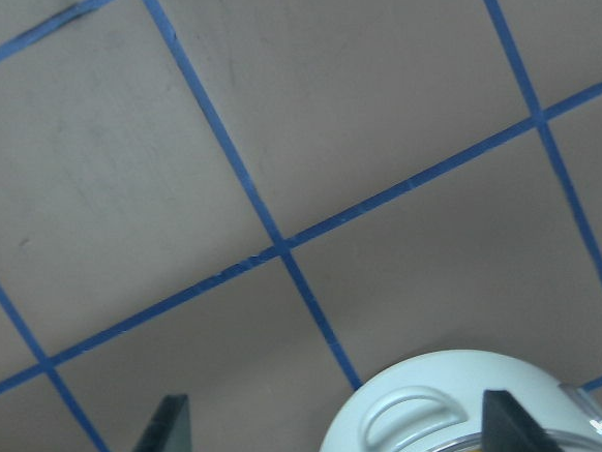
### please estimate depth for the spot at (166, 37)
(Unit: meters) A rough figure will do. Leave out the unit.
0.38

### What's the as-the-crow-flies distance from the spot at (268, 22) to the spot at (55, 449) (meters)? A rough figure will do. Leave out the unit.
0.43

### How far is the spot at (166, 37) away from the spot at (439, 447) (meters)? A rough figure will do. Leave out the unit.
0.36

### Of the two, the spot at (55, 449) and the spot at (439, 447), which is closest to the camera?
spot at (439, 447)

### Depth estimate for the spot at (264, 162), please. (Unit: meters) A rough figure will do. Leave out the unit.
0.40

